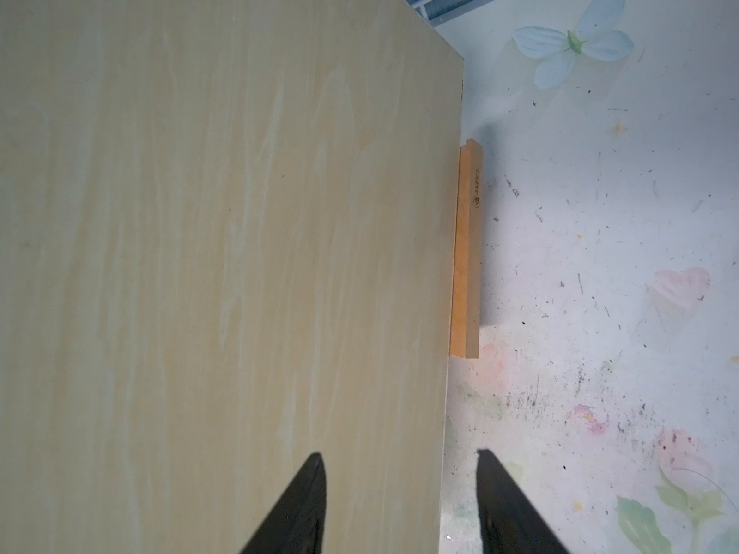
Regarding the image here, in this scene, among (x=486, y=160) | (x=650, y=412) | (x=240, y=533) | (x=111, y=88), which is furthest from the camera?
(x=486, y=160)

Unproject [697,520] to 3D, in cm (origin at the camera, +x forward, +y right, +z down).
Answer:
(21.3, 25.2, 17.4)

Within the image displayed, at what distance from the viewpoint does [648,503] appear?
229mm

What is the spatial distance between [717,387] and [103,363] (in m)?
0.397

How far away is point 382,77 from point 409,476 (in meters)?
0.297

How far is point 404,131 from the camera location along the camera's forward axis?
9.97 inches

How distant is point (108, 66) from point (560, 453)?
384 millimetres

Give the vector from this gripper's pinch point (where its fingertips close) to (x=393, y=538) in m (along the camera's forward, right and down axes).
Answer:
(0.148, 0.012, 0.141)

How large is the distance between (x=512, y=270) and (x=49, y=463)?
33.6 cm

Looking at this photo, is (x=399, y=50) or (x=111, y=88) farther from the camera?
(x=399, y=50)

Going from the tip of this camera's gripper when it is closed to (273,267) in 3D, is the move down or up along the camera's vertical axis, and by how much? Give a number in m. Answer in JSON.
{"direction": "up", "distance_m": 0.059}

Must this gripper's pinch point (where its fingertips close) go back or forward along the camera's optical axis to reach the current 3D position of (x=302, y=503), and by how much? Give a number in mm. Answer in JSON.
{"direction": "back", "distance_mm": 20}

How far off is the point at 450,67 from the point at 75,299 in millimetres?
325

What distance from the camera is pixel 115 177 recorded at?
14.4cm

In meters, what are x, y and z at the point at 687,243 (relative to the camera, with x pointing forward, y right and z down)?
(0.246, 0.270, -0.027)

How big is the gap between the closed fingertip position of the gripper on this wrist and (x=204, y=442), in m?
0.116

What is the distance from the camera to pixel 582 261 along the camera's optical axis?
0.281m

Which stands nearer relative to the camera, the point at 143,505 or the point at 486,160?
the point at 143,505

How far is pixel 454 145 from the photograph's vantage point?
0.297m

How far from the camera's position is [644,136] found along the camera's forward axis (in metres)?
0.274

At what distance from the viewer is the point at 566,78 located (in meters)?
0.318

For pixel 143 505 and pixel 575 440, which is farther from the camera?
pixel 575 440

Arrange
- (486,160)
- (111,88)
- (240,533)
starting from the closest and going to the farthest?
(111,88) < (240,533) < (486,160)

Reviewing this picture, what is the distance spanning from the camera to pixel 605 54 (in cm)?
30.4

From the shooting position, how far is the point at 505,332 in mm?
304

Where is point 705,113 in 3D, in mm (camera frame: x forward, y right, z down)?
(255, 294, -134)

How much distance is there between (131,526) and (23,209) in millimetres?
130
